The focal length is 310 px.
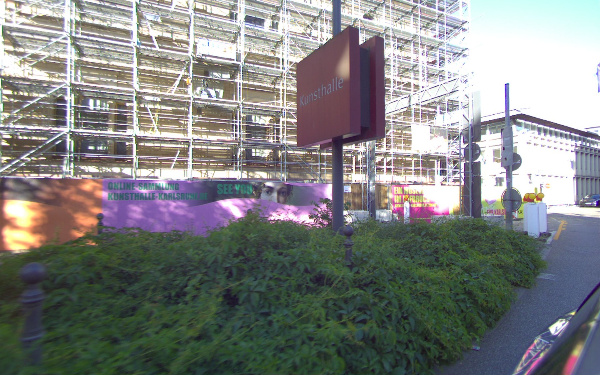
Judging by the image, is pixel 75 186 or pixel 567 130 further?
pixel 567 130

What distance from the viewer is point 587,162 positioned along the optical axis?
4682 centimetres

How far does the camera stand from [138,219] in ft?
33.0

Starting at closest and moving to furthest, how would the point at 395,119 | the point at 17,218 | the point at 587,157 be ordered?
the point at 17,218
the point at 395,119
the point at 587,157

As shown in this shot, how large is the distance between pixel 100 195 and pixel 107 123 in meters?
8.43

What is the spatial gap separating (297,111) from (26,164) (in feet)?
46.3

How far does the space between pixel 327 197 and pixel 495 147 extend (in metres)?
38.5

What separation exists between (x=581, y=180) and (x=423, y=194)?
46.1 metres

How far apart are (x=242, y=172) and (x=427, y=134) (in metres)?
12.9

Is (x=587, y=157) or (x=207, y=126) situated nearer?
(x=207, y=126)

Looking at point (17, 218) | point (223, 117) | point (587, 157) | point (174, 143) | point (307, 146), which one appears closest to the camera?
point (307, 146)

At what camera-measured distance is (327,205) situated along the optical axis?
1361 cm

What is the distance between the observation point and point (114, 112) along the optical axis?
1660 cm

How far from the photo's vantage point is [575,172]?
44.4 meters

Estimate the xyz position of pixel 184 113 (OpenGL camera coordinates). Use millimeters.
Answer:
(-6332, 3876, -17677)

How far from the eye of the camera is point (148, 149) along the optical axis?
16.9 meters

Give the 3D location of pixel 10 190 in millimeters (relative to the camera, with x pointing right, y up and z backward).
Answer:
(-7976, -180, -8662)

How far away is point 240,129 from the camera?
753 inches

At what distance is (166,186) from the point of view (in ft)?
34.5

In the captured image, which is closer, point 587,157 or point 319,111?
point 319,111

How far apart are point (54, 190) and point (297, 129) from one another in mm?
8147

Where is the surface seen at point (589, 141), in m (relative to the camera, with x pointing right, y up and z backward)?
(51.11, 7.14, -53.96)

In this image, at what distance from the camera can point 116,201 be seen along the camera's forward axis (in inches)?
386
